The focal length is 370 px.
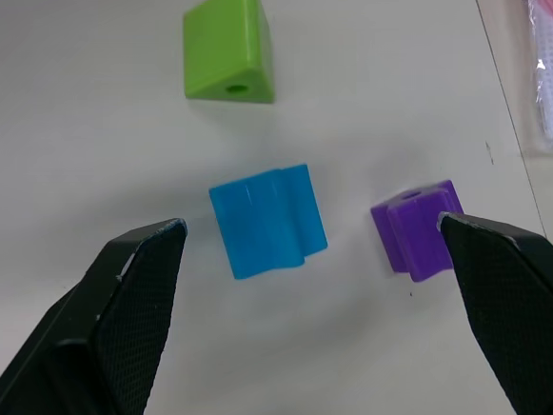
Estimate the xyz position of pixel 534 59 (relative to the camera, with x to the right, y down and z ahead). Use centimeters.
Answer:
(14.6, -8.4, 20.7)

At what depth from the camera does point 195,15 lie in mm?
126

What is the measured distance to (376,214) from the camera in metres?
0.149

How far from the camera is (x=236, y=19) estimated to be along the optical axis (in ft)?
0.386

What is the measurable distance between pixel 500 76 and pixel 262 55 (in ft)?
0.496

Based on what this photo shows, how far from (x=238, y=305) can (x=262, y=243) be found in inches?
0.95

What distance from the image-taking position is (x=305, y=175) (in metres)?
0.116

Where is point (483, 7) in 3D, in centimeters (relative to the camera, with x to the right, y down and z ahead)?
(11.4, -11.1, 20.1)

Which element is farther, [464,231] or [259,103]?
[259,103]

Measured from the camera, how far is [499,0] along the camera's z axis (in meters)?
0.207

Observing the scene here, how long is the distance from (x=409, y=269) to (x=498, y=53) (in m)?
0.145

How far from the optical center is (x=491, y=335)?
3.13 inches

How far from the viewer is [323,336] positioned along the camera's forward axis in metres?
0.136

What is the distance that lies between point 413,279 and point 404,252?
0.034 ft

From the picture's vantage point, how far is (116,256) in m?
0.070

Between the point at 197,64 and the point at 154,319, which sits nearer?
the point at 154,319

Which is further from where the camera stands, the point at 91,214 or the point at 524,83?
the point at 524,83

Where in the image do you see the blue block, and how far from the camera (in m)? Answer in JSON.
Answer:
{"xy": [267, 220], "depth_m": 0.112}
